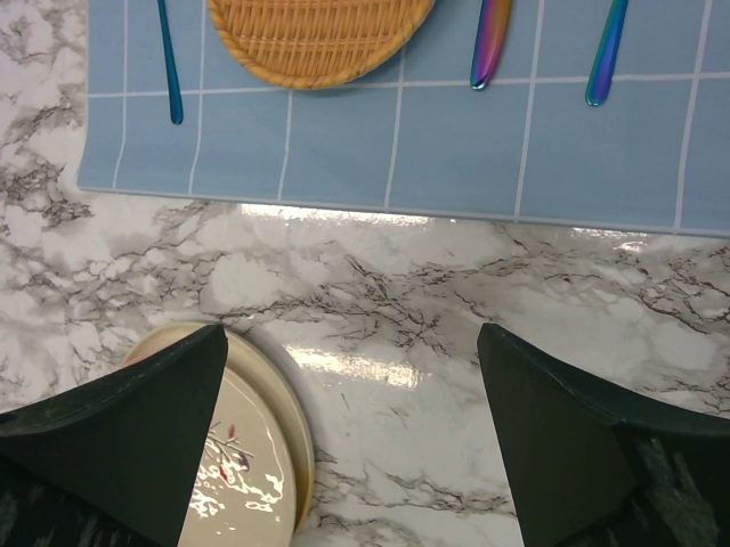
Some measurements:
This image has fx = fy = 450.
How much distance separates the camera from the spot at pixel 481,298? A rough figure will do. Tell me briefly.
Somewhere near 287 millimetres.

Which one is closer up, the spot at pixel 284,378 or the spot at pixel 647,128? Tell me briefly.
The spot at pixel 647,128, I think.

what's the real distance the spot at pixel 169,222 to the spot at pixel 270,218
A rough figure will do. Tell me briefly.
Best guess: 101 millimetres.

